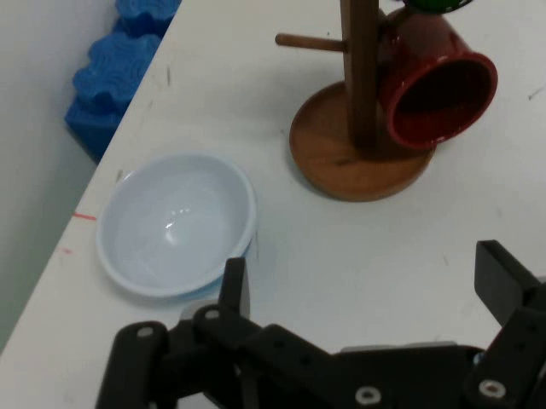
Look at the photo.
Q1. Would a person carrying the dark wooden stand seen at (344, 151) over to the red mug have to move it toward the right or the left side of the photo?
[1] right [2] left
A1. [1]

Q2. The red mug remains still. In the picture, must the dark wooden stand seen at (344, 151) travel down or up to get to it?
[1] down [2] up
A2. [2]

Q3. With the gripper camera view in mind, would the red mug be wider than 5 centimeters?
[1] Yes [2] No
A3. [1]

